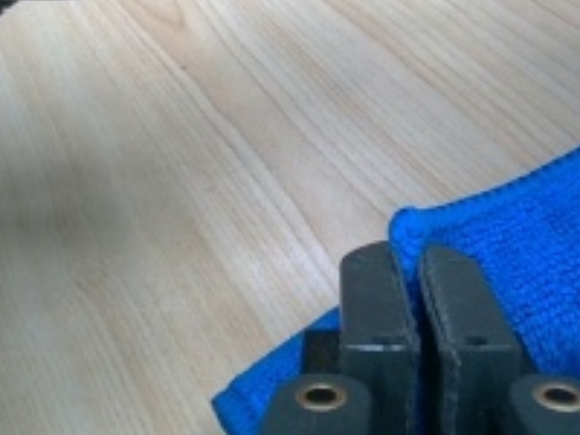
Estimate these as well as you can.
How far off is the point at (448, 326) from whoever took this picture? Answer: ~79 millimetres
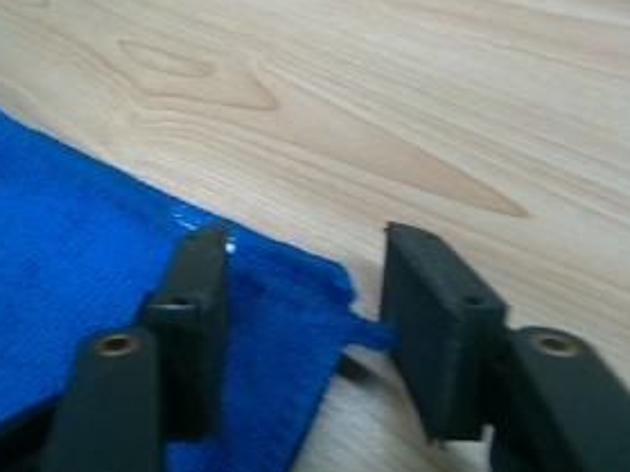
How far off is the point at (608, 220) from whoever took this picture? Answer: ~124 millimetres
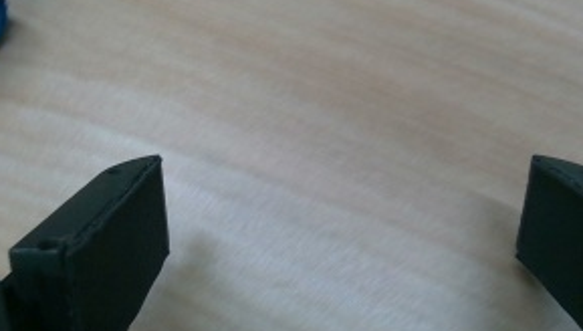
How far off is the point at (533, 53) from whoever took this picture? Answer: ~127 millimetres
